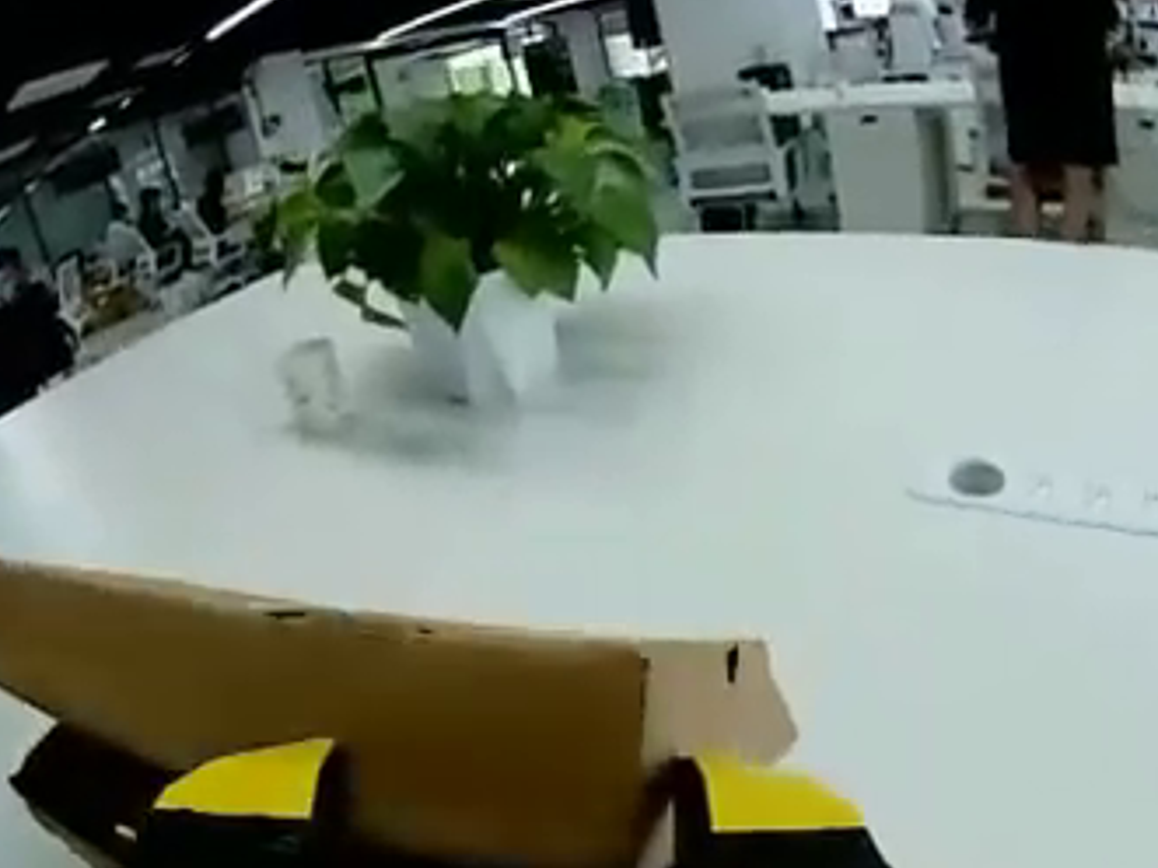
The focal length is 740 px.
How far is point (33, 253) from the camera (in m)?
4.988
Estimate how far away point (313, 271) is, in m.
1.681
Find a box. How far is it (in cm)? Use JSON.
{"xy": [509, 750], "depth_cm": 10.5}
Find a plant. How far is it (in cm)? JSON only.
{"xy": [439, 194], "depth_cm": 60.4}
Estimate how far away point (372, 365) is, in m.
0.923
